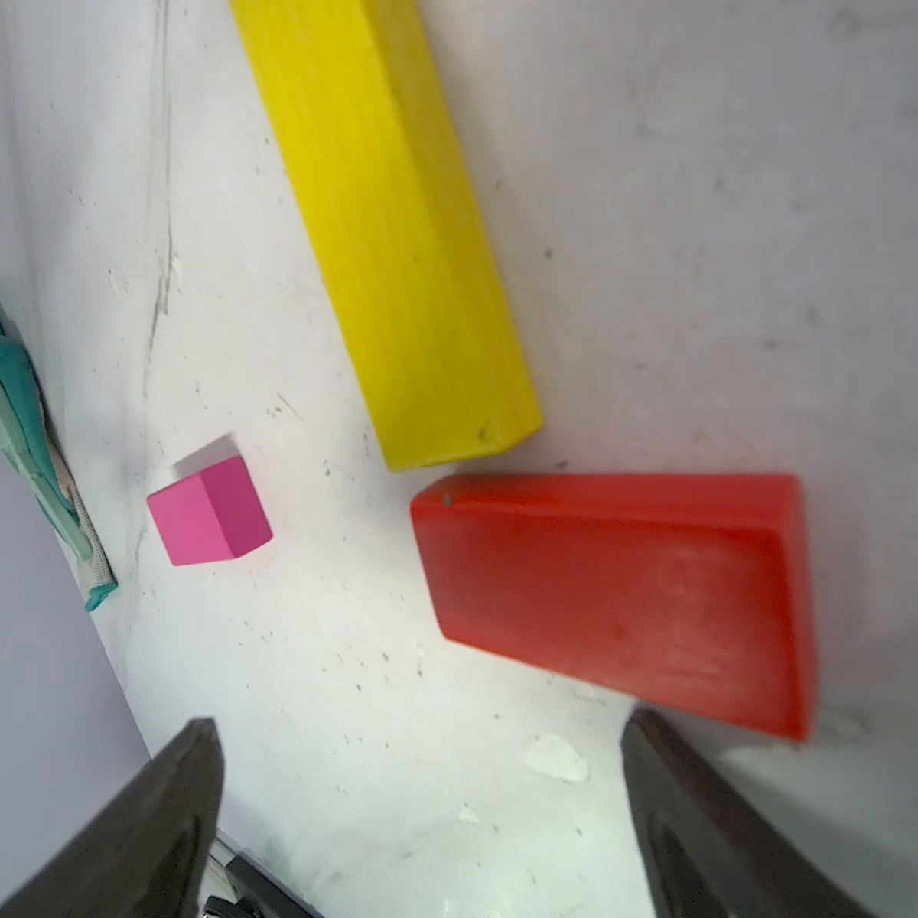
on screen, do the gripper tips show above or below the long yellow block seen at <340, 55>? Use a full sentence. The gripper tips appear below the long yellow block seen at <340, 55> in the image.
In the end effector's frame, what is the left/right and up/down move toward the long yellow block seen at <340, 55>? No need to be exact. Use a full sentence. The alignment correction needed for the long yellow block seen at <340, 55> in the gripper frame is 1 cm left and 10 cm up.
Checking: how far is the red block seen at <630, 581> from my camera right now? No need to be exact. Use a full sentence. The depth of the red block seen at <630, 581> is 7 cm.
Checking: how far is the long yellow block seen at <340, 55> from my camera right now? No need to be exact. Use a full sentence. The depth of the long yellow block seen at <340, 55> is 8 cm.
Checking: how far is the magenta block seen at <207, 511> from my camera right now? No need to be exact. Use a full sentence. The depth of the magenta block seen at <207, 511> is 16 cm.
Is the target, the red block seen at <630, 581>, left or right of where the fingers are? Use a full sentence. In the photo, the red block seen at <630, 581> is found to the right of the gripper.
